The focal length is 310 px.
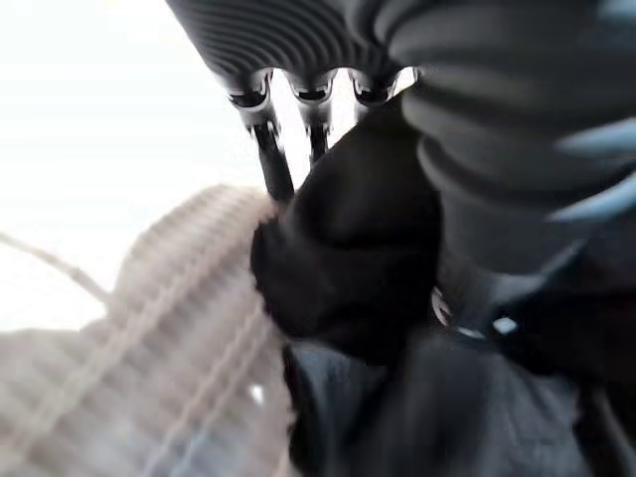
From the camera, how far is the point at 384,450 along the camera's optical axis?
0.317 ft

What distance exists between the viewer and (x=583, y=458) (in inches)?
4.01

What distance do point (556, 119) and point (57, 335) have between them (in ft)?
0.52

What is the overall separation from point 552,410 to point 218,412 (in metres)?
0.12

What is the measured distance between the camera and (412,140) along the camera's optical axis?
103mm

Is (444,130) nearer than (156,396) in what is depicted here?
Yes

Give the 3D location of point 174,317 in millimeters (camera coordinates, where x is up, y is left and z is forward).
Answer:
(-27, 66, 137)

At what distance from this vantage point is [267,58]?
8.1cm

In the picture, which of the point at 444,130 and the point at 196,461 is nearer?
the point at 444,130

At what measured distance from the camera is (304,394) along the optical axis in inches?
3.93

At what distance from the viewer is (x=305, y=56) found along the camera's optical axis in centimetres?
7.7

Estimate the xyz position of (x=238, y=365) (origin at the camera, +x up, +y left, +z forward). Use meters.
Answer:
(-0.047, 0.038, 0.136)

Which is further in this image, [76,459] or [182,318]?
[182,318]

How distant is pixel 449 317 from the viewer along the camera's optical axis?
103 mm

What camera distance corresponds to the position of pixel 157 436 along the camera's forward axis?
109mm

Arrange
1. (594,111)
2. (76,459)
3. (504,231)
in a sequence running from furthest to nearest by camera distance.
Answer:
1. (76,459)
2. (504,231)
3. (594,111)

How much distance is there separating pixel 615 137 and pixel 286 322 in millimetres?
123

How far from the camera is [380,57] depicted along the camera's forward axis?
0.07 meters

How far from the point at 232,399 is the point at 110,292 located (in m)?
0.07

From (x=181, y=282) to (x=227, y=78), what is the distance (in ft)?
0.31

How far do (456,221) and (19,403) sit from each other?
139 mm

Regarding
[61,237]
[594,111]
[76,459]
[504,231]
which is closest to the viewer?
[594,111]

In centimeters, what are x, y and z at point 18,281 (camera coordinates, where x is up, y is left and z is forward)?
(-1.0, 11.8, 12.0)
